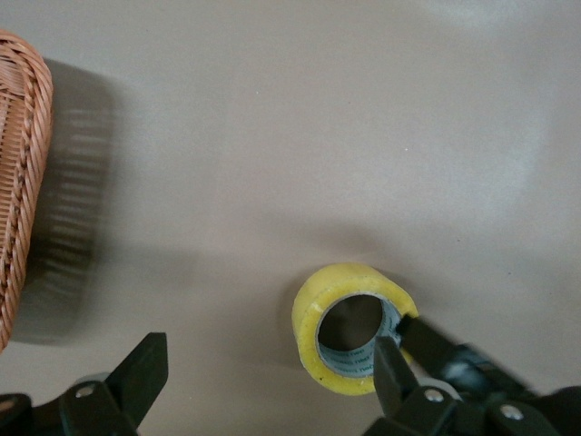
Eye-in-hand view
Q1. Which one's closer to the fingers, the tape seen at [343, 371] or the brown wicker basket seen at [24, 74]?
A1. the tape

